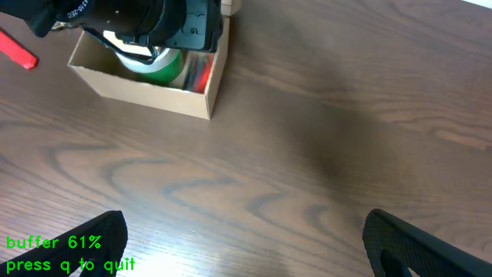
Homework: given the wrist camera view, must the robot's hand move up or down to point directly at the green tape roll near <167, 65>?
Go up to aim at the green tape roll near <167, 65>.
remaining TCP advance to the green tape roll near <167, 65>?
32.3 cm from the fingertips.
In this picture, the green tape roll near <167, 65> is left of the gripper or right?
I'd say left.
